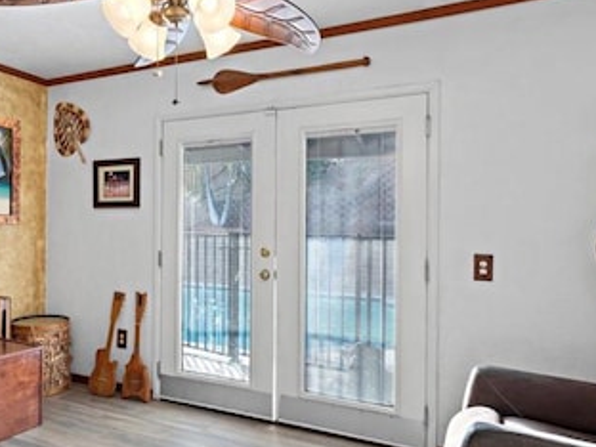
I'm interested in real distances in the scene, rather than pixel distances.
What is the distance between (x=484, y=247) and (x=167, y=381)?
2259 millimetres

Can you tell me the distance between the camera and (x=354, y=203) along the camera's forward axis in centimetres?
324

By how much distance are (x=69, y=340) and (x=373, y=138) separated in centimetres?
272

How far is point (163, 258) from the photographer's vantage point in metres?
3.72

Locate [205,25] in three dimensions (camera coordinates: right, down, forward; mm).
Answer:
(-269, -558, 1491)

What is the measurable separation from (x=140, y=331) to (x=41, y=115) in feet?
6.30

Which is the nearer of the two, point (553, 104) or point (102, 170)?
point (553, 104)

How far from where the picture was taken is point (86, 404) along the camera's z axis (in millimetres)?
3540

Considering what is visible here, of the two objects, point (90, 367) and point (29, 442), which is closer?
point (29, 442)

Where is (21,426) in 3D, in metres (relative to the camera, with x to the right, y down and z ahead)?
(-1.66, 1.22, 2.97)

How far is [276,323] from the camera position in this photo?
3.38 metres

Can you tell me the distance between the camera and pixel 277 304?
338 centimetres

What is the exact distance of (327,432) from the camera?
3276 millimetres

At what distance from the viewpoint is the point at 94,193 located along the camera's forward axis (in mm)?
3934

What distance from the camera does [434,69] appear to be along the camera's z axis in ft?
10.1

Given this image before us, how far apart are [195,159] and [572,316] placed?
7.77 feet

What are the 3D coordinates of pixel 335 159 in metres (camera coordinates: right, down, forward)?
(0.20, -0.38, 3.28)

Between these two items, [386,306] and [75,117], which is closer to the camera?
[386,306]

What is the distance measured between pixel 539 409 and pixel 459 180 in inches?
47.0

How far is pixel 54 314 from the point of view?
405 cm

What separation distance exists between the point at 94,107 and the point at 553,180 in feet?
10.2
